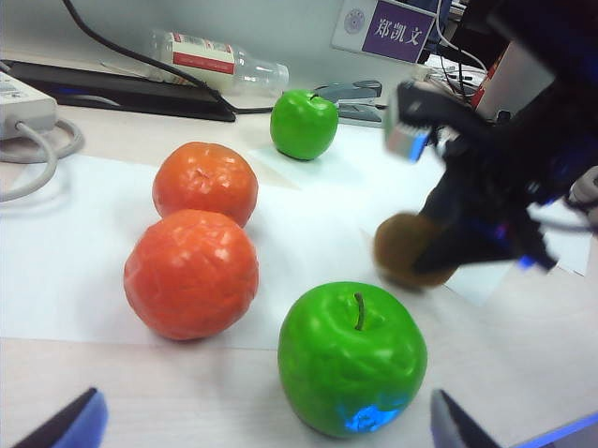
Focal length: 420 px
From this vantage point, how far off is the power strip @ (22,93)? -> 374mm
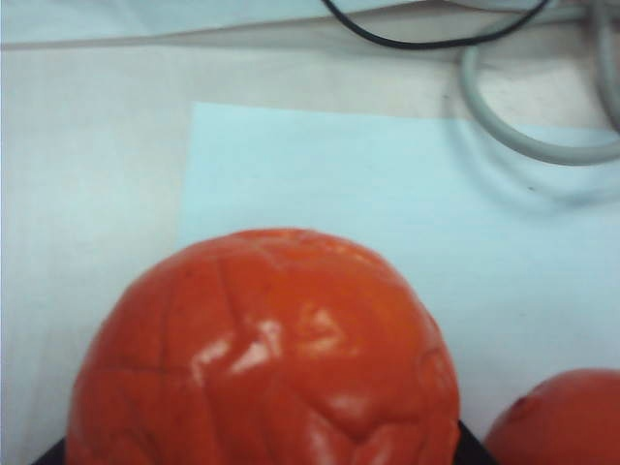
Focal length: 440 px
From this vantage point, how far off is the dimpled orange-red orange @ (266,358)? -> 66mm
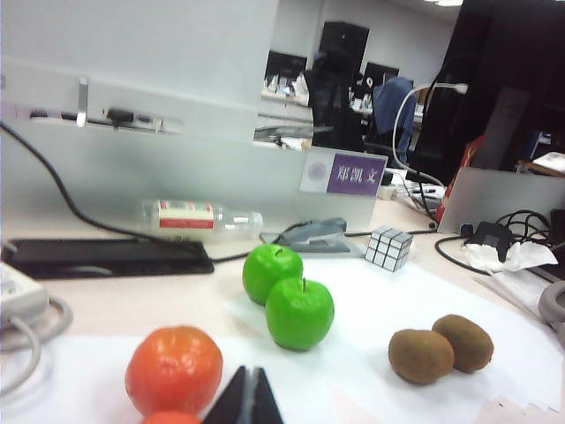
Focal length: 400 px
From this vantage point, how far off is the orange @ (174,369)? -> 309mm
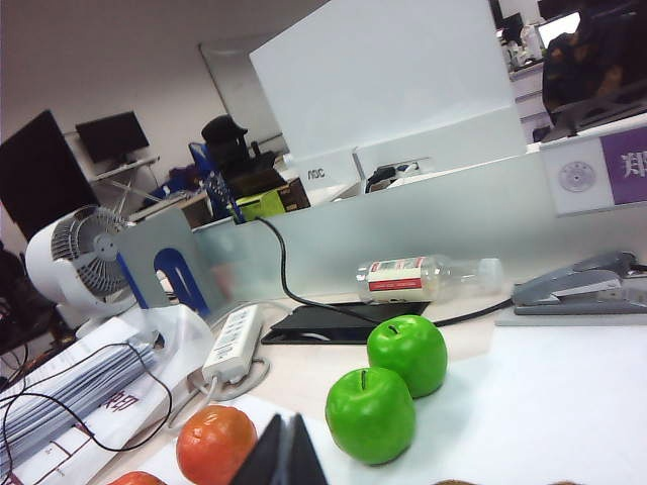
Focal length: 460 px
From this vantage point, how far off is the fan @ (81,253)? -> 973mm
